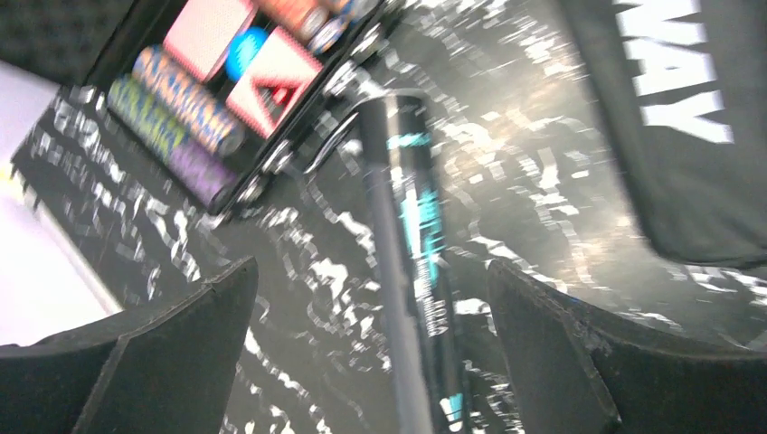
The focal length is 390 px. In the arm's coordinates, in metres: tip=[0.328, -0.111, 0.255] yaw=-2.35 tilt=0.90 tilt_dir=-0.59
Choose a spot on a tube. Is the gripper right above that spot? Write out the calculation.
Tube: pixel (417, 235)
Going straight down, the gripper lands at: (424, 243)
Error right in the picture: about -0.006 m
Error up in the picture: about 0.006 m
Picture right, in the arm's axes = (cos(yaw), sin(yaw)) = (cos(-2.35), sin(-2.35)) = (-0.703, -0.711)
Picture up, in the arm's axes = (-sin(yaw), cos(yaw)) = (0.711, -0.703)
Move = error right * picture right + error up * picture up = -0.006 * (-0.703, -0.711) + 0.006 * (0.711, -0.703) = (0.008, 0.000) m
Target = tip + move = (0.328, -0.111) + (0.008, 0.000) = (0.336, -0.111) m
Length of the move = sqrt(0.008^2 + 0.000^2) = 0.008 m
Lined up (within 0.02 m)? 0.008 < 0.02, so yes
